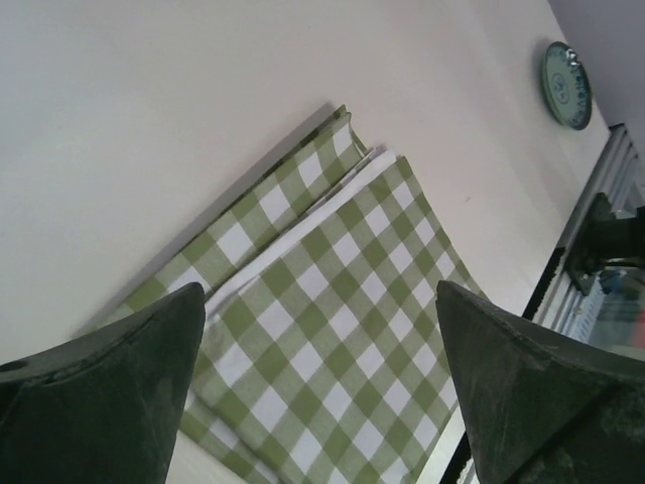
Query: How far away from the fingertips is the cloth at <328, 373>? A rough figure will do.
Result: Approx. 22 centimetres.
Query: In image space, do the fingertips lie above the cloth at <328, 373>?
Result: Yes.
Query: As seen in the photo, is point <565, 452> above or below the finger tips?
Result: Below.
